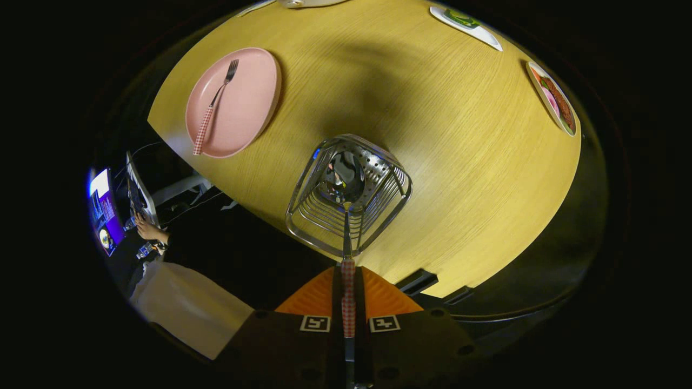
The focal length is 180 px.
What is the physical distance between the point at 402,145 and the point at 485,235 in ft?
0.77

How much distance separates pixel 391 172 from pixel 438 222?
0.12 m

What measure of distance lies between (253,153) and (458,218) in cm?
32.3

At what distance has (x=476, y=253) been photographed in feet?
0.87

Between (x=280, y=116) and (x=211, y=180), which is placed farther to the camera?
(x=211, y=180)

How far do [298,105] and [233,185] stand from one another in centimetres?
17.9

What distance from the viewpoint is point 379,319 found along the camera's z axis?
6.6 cm

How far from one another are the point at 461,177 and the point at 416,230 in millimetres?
114

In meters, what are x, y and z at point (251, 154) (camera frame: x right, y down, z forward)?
(-0.143, -0.079, 0.220)

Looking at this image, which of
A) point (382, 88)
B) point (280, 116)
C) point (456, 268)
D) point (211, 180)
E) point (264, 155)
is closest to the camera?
point (382, 88)

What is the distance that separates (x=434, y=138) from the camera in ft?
0.61

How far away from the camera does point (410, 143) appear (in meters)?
0.20

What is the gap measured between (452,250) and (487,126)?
9.51 inches

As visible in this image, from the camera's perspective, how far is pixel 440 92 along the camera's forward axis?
15.6 cm

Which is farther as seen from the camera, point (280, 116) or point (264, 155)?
point (264, 155)

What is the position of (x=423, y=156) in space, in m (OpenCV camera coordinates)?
(0.091, -0.064, 0.200)

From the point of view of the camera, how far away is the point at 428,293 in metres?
0.34

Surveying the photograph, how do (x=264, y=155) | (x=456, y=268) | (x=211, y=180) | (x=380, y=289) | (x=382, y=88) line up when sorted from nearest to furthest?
(x=380, y=289) → (x=382, y=88) → (x=264, y=155) → (x=211, y=180) → (x=456, y=268)

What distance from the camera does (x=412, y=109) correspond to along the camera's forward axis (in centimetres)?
17.5

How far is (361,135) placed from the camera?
0.661ft

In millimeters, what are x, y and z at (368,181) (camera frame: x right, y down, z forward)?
(23, -29, 220)

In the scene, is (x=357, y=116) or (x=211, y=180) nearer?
(x=357, y=116)

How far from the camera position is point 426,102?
16.7 cm
